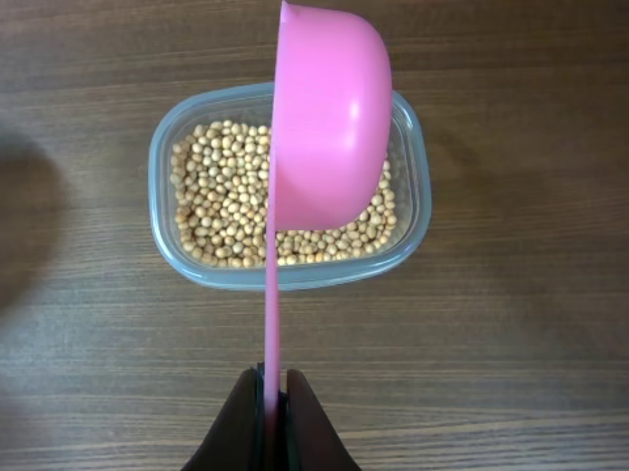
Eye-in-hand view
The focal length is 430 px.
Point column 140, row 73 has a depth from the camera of 326 millimeters.
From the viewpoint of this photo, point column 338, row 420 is 294 millimeters away.
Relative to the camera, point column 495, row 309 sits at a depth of 312 millimeters.
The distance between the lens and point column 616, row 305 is 316 millimeters.
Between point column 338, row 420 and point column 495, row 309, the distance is 135 millimeters.
